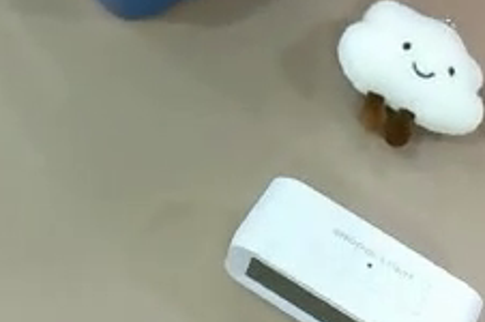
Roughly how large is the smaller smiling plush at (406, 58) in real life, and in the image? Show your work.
Physical size ≈ 8.8 cm
Opposite edges: (384, 1), (436, 131)
Apparent size = sqrt((436 - 384)^2 + (131 - 1)^2) = 140 px
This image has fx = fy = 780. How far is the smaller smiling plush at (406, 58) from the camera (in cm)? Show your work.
Depth = focal length * physical size / apparent size = 780 * 8.8 / 140 = 49.0 cm
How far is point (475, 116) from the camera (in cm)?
46.7
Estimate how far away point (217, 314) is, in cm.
45.0
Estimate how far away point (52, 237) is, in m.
0.466
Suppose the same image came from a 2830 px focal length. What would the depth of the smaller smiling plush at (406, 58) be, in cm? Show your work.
Depth = focal length * physical size / apparent size = 2830 * 8.8 / 140 = 177.9 cm
